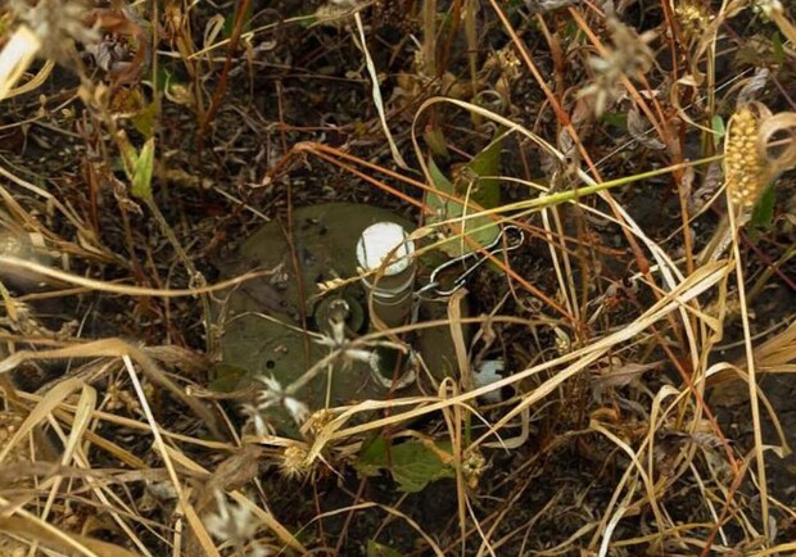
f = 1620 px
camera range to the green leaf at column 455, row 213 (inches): 35.4
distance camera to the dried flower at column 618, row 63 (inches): 25.2
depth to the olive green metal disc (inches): 37.0
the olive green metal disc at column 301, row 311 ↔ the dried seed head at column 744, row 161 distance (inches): 12.2
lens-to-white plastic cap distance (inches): 33.4
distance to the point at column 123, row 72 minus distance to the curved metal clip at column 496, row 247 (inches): -5.2
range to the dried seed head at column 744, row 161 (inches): 28.6
